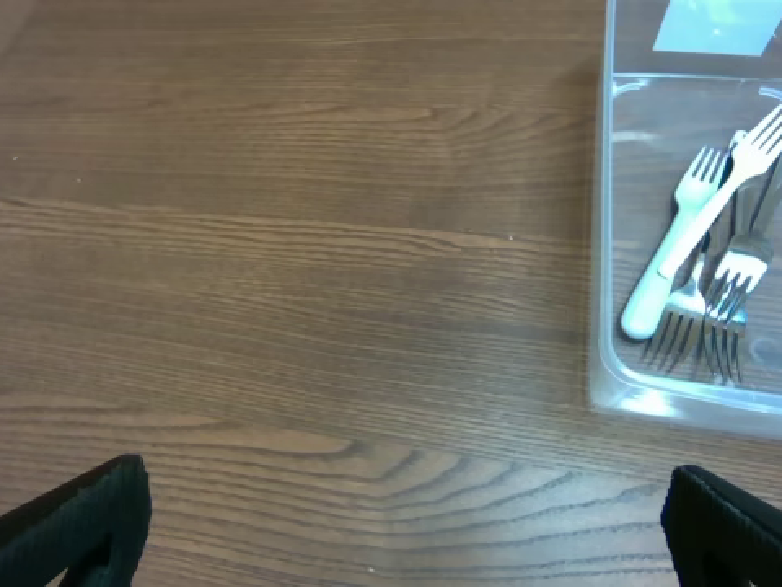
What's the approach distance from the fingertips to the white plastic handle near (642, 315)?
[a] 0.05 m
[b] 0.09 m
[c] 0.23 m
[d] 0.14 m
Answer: c
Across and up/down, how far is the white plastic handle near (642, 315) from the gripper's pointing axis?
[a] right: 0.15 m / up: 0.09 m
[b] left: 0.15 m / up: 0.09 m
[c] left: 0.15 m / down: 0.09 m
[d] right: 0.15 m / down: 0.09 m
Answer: d
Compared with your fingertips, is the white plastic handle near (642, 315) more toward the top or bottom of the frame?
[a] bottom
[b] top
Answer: b
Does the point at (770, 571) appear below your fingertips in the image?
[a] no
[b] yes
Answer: b
